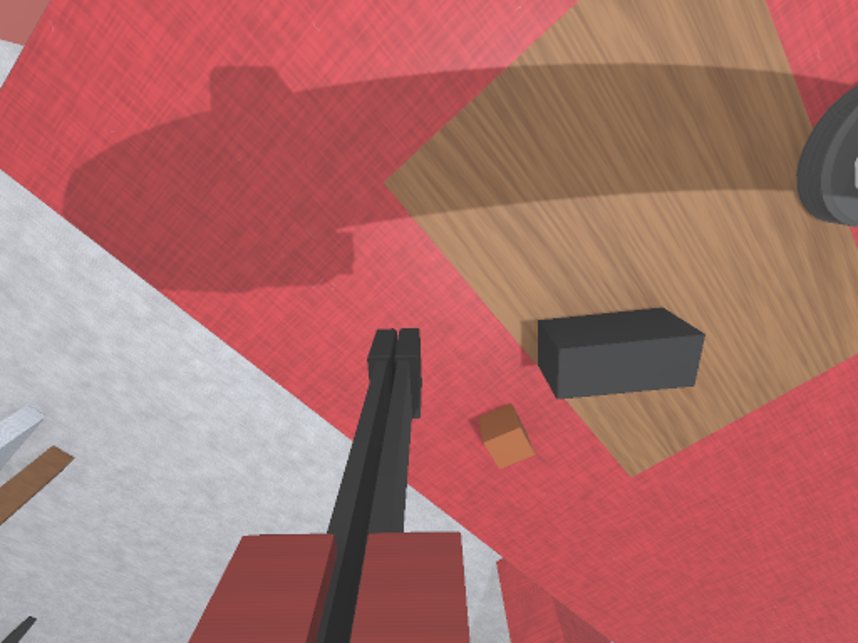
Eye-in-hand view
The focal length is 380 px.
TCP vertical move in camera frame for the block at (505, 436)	down
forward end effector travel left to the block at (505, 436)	11.6 cm
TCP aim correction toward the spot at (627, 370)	14.1 cm to the right, then 6.1 cm down
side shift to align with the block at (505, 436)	6.9 cm to the right
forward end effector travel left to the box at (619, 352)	9.8 cm
